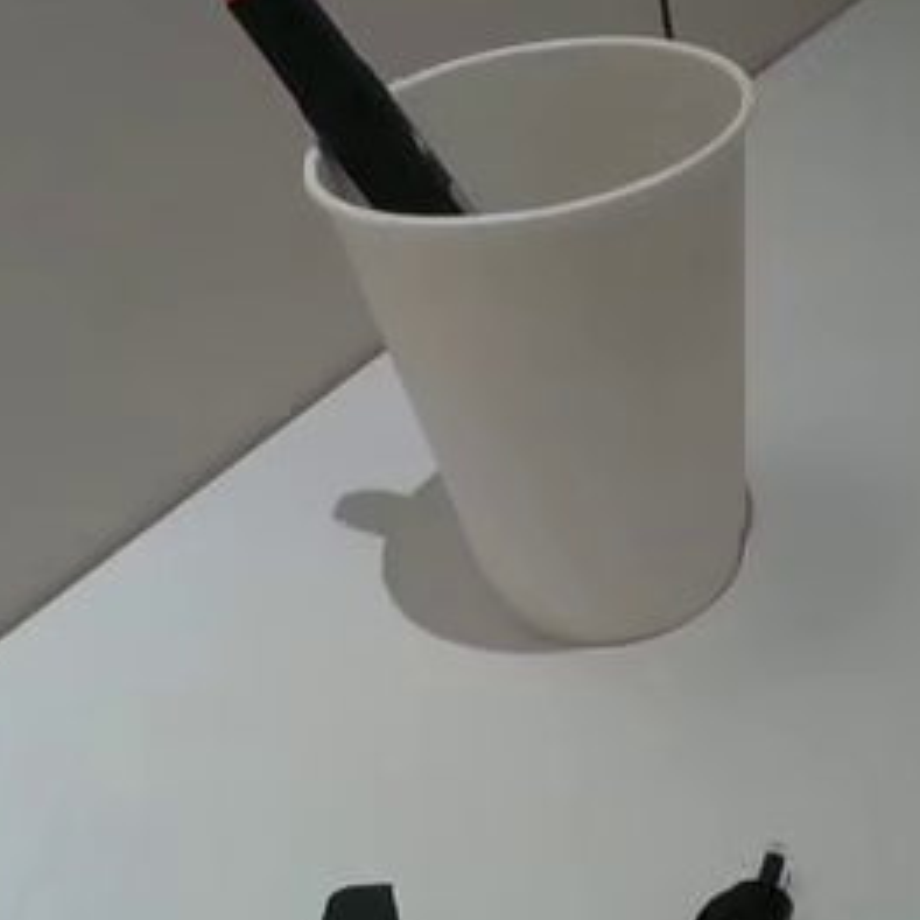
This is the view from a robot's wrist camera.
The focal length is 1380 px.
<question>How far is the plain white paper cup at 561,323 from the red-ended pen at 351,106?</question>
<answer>approx. 2.5 inches</answer>
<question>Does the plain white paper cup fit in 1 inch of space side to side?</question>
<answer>nope</answer>
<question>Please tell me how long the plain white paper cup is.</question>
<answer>approx. 5.1 inches</answer>
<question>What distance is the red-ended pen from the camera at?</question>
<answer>approx. 10.6 inches</answer>
